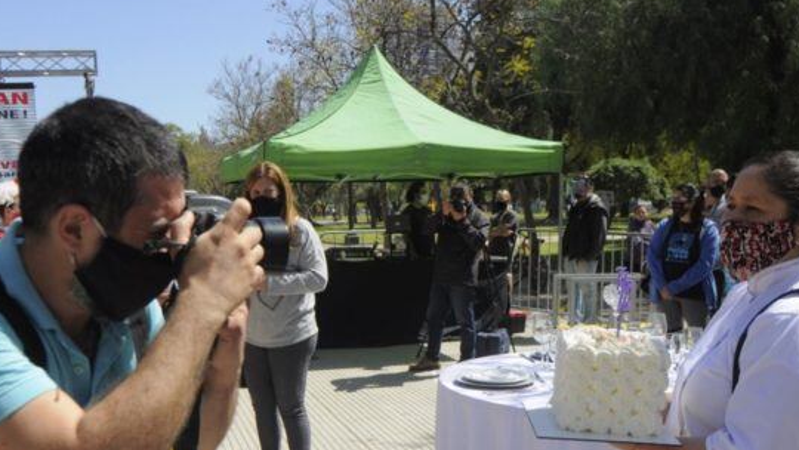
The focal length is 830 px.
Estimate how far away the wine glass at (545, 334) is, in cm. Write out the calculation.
Opposite edges: (546, 311), (542, 362)
Actual size ≈ 27.4 cm
Size in pixels = sqrt((546 - 542)^2 + (362 - 311)^2) = 51 px
Distance from the camera = focal length * actual size / size in pixels = 830 * 27.4 / 51 = 445.9 cm
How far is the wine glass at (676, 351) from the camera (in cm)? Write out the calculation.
Opposite edges: (675, 332), (677, 369)
Actual size ≈ 17.6 cm
Size in pixels = sqrt((677 - 675)^2 + (369 - 332)^2) = 37 px
Distance from the camera = focal length * actual size / size in pixels = 830 * 17.6 / 37 = 394.8 cm
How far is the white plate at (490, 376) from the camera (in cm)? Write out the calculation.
Opposite edges: (457, 378), (533, 378)
Actual size ≈ 37.8 cm
Size in pixels = 533 - 457 = 76 px
Distance from the camera = focal length * actual size / size in pixels = 830 * 37.8 / 76 = 412.8 cm
